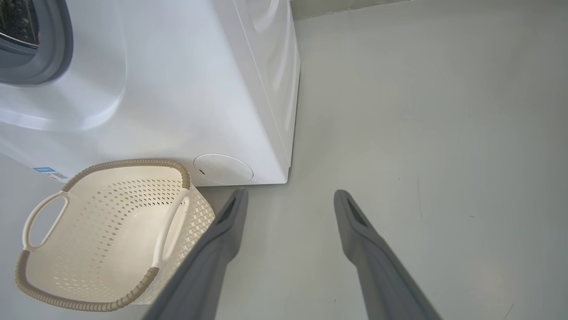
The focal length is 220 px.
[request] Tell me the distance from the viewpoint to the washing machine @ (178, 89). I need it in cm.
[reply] 24.3 centimeters
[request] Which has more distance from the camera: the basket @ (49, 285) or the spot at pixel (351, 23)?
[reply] The spot at pixel (351, 23)
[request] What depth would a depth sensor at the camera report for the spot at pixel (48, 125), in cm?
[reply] 33.4 centimeters
